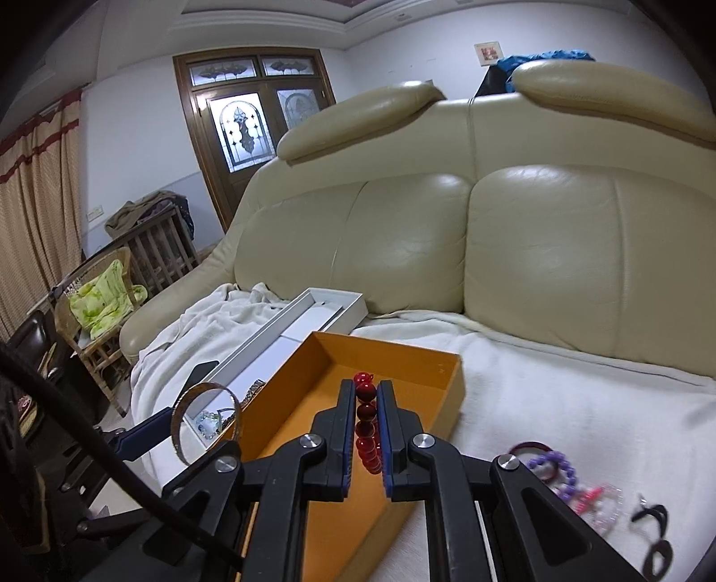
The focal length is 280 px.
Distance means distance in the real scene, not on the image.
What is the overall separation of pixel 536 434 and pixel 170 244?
2.206m

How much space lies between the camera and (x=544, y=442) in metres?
0.202

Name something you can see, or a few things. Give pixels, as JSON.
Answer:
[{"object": "red bead bracelet", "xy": [366, 425]}]

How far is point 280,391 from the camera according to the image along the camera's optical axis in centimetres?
32.1

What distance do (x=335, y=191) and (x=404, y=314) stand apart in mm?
364

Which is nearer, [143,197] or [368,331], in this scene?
[368,331]

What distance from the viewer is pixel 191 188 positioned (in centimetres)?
212.5

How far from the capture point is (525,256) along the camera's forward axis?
0.324 metres

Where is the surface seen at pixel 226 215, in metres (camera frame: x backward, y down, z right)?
(-2.506, -1.063, -1.436)

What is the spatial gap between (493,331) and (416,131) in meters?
0.454

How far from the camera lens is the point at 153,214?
4.667ft

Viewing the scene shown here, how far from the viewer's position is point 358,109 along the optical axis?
0.529m

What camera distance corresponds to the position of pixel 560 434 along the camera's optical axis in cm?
20.2

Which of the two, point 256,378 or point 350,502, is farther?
point 256,378

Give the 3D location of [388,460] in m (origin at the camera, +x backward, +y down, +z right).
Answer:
(-0.071, 0.041, 0.007)

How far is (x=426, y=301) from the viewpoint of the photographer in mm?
447

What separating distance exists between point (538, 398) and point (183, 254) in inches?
85.69

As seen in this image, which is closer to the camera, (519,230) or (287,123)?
(519,230)
